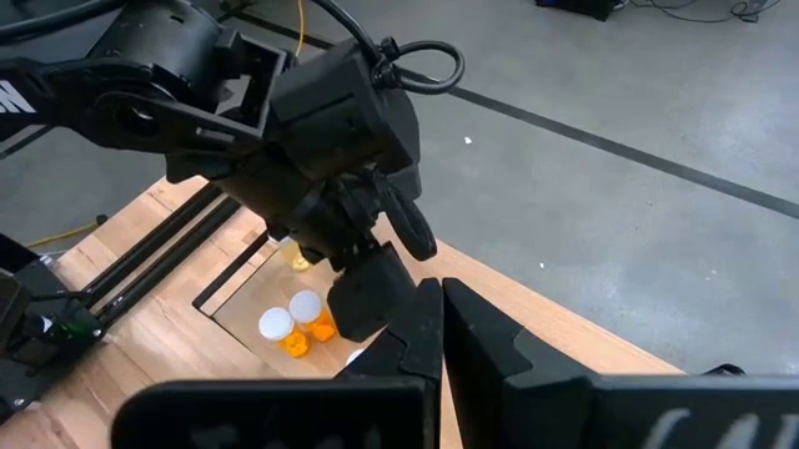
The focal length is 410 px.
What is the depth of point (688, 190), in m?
1.610
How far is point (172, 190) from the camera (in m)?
0.709
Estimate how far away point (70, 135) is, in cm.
222.7
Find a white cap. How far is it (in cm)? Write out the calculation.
Location: (276, 324)
Opposite edges: (264, 336), (288, 312)
Size in pixels = √((288 − 264)² + (336 − 312)²) = 34 px
Actual size ≈ 2.6 cm
Distance = focal length × actual size ÷ size in pixels = 410 × 2.6 ÷ 34 = 31.4 cm
